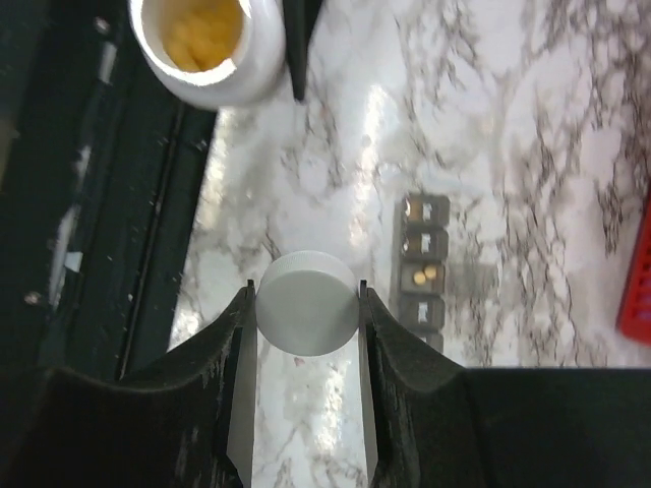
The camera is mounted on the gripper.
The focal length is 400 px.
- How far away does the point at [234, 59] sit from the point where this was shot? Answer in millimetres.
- 120 millimetres
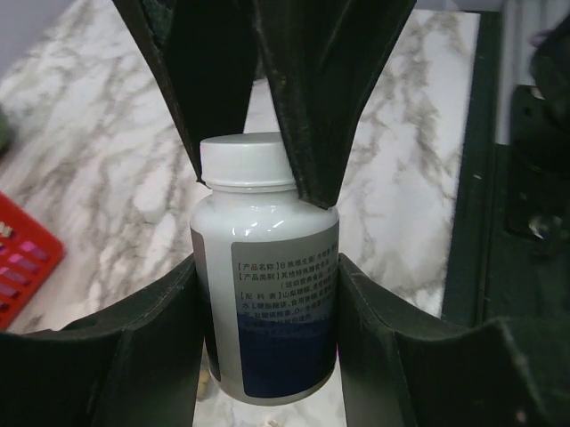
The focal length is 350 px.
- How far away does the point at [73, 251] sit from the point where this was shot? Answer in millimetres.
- 388 millimetres
